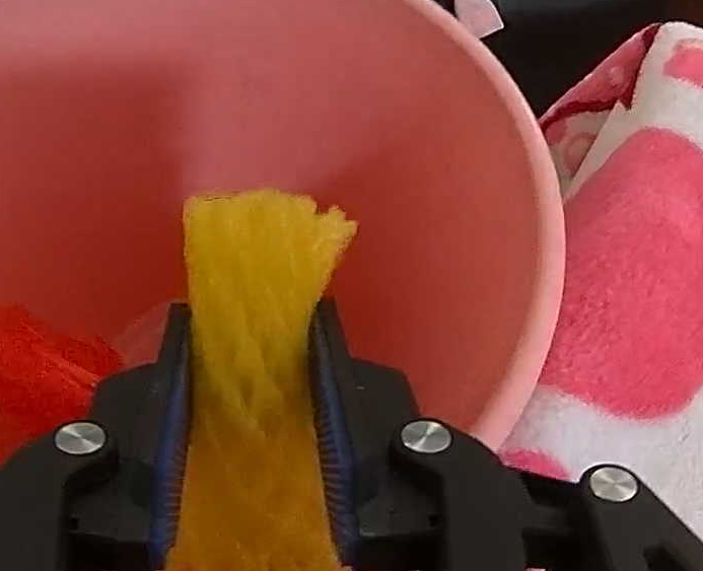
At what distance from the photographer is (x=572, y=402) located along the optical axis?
148 mm

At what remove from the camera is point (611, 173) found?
7.61 inches

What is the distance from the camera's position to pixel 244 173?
11.20 inches

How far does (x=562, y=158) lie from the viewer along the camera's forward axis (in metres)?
0.259

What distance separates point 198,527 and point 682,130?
7.40 inches

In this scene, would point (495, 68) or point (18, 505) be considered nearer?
point (18, 505)

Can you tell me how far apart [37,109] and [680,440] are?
253 millimetres

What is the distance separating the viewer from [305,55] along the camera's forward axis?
225mm

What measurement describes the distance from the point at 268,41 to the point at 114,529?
7.88 inches

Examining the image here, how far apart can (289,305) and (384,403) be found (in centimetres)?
2.4

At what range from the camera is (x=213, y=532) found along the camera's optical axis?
0.112 meters

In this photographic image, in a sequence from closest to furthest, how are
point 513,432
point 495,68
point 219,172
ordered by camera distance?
point 513,432 → point 495,68 → point 219,172

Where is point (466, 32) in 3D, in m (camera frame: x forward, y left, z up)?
(0.177, -0.037, 0.075)

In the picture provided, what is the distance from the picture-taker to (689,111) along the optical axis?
0.634ft

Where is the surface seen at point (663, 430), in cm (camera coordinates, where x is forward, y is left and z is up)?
(15.2, -8.5, -4.2)

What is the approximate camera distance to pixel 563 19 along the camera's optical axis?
1.741 ft

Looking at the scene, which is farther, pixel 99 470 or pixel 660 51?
pixel 660 51

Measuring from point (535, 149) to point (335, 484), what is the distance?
0.107 m

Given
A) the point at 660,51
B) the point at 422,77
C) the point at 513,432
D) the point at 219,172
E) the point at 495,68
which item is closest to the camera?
the point at 513,432

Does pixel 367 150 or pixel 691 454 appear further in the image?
pixel 367 150

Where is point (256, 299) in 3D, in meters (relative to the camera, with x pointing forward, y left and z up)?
(0.107, 0.016, -0.003)

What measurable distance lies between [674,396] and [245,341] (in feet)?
0.397

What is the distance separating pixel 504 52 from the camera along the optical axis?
535mm
